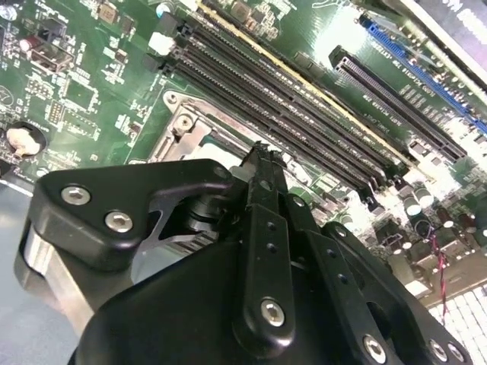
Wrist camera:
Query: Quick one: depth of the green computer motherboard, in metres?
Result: ~0.169 m
